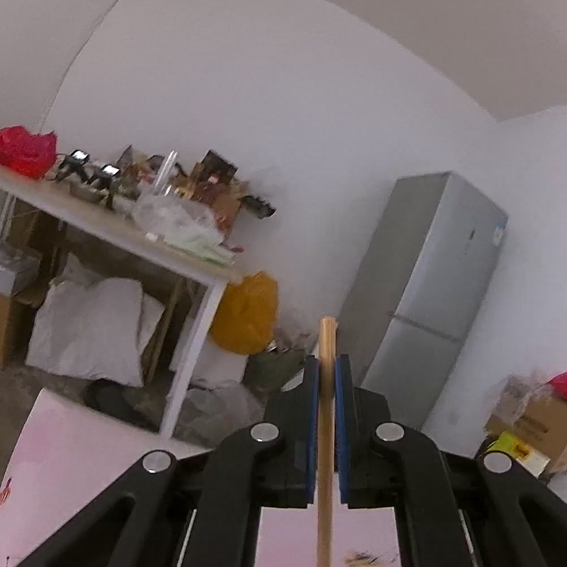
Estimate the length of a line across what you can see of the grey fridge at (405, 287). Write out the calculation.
True span: about 85.8 cm
Opposite edges: (358, 267), (475, 318)
Span in the image = sqrt((475 - 358)^2 + (318 - 267)^2) = 128 px
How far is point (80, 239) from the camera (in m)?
1.618
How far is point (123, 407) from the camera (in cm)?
115.4
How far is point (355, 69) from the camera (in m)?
2.220
